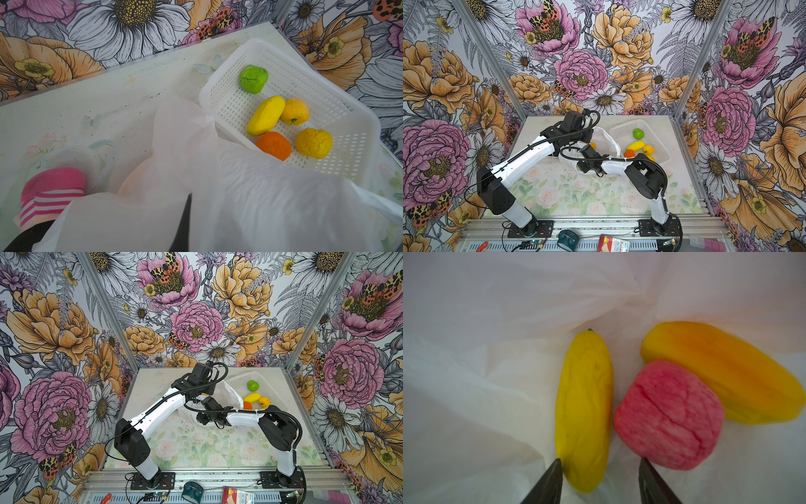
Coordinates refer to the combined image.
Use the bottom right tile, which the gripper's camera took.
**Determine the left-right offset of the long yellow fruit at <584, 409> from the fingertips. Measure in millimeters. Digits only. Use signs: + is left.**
+11

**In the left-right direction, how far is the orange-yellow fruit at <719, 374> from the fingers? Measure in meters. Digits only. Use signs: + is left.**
-0.092

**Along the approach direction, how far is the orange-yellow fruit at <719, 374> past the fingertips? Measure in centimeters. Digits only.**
3.7

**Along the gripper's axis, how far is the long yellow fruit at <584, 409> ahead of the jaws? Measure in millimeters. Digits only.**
25

